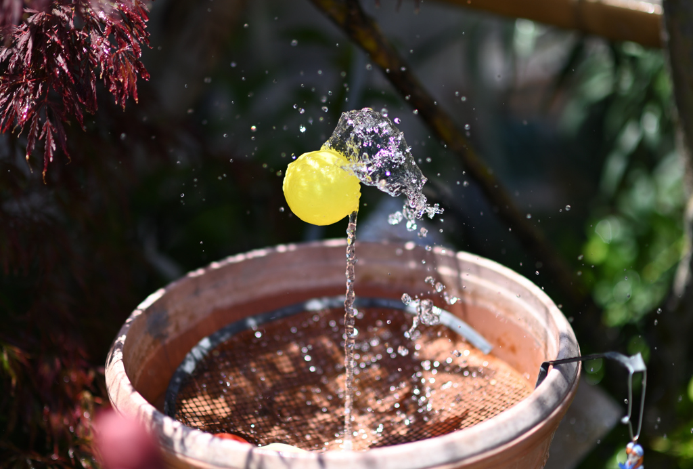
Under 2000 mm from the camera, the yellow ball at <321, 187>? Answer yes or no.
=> yes
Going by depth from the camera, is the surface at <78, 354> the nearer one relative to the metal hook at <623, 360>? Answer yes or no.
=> no
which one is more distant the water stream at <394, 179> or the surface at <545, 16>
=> the surface at <545, 16>
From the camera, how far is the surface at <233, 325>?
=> 82.2 cm
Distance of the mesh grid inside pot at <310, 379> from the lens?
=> 81.1 cm
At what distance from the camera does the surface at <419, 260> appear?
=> 84.0 cm
